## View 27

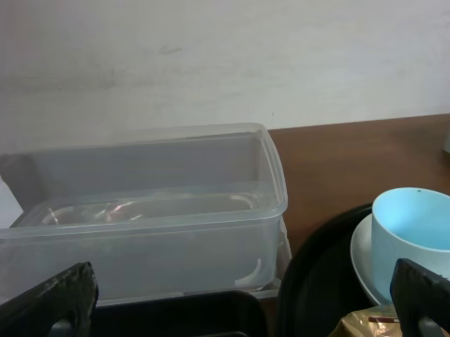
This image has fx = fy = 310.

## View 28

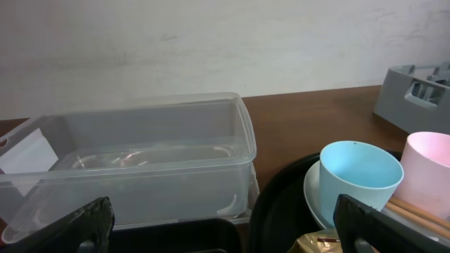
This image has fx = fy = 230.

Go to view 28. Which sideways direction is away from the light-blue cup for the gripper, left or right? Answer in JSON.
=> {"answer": "left"}
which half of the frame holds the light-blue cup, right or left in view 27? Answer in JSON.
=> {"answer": "right"}
